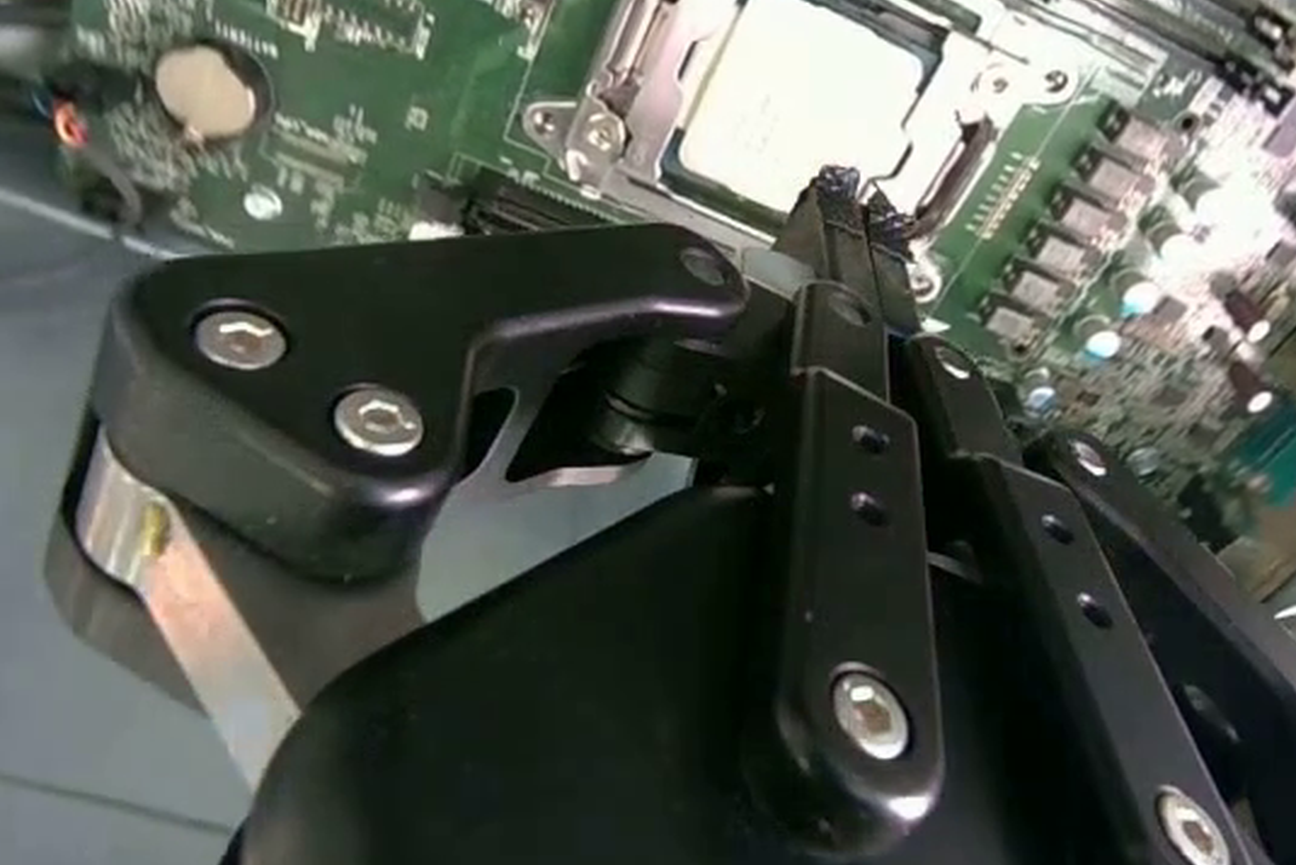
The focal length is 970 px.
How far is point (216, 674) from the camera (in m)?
0.068
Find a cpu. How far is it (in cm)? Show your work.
Pixel: (795, 95)
Edge pixels: (714, 68), (900, 157)
Apparent span = sqrt((900 - 714)**2 + (157 - 68)**2) = 206 px
Real span ~ 4.3 cm
Distance from the camera = focal length * real span / apparent span = 970 * 4.3 / 206 = 20.2 cm
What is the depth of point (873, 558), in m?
0.076
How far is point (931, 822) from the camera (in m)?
0.065
